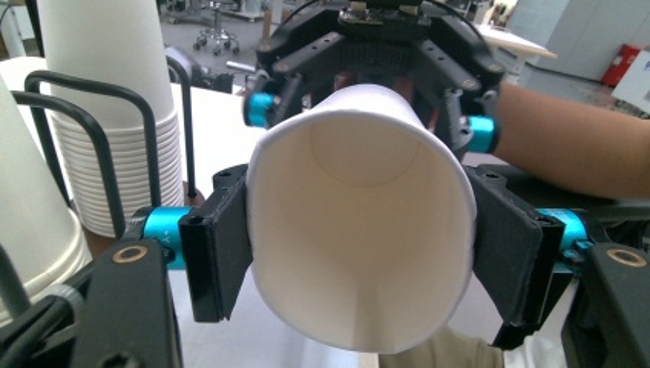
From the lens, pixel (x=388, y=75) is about nineteen centimetres away.
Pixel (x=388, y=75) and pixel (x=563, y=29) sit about four hundred thirty centimetres from each other.
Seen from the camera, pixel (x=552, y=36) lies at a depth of three hundred forty-five centimetres.
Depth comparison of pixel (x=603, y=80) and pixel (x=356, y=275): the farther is pixel (x=603, y=80).
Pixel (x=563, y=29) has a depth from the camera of three hundred forty centimetres.
